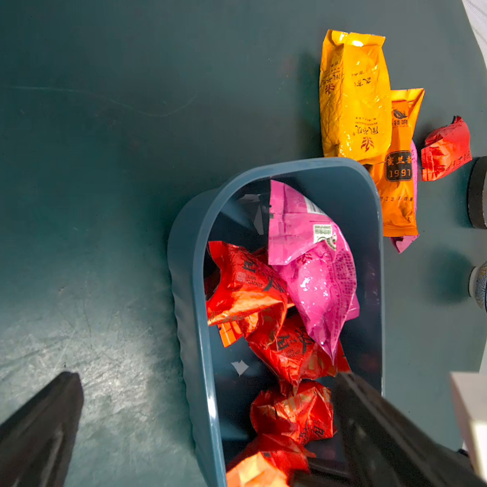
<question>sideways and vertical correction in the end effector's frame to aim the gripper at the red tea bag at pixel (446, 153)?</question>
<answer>The in-plane displacement from the gripper axis to the red tea bag at pixel (446, 153) amounts to 288 mm right and 25 mm up.</answer>
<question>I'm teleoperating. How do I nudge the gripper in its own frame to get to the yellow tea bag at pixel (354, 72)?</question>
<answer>In the gripper's own frame, the offset from the fingertips to the yellow tea bag at pixel (354, 72) is 120 mm right, 101 mm up and 196 mm forward.</answer>
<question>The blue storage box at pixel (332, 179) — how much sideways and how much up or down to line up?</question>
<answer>For the TCP to aim directly at the blue storage box at pixel (332, 179), the required in-plane correction is 88 mm right and 35 mm up.</answer>
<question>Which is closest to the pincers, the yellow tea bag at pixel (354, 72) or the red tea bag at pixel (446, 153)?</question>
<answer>Of the yellow tea bag at pixel (354, 72) and the red tea bag at pixel (446, 153), the fingers are closer to the yellow tea bag.</answer>
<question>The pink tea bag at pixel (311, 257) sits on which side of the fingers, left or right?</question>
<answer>Compared with the jaws, the pink tea bag at pixel (311, 257) is off to the right.</answer>
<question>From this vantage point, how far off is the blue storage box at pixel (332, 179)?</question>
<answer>From the viewpoint of this photo, the blue storage box at pixel (332, 179) is 195 mm away.</answer>
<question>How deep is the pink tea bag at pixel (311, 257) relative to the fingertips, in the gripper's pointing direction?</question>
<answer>To be level with the pink tea bag at pixel (311, 257), the gripper must still advance 93 mm.</answer>
